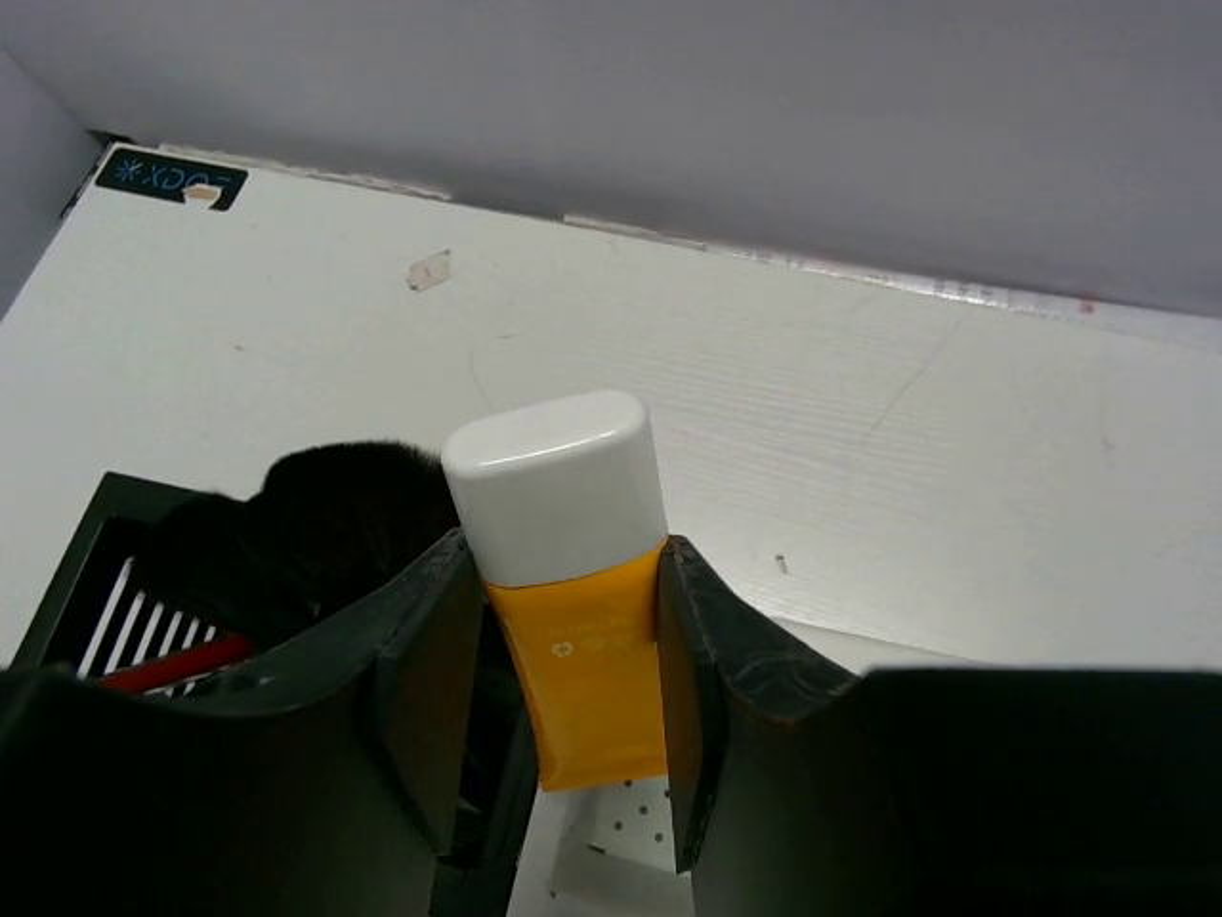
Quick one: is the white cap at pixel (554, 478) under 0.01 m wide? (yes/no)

no

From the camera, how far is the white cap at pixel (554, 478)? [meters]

That's 0.125 m.

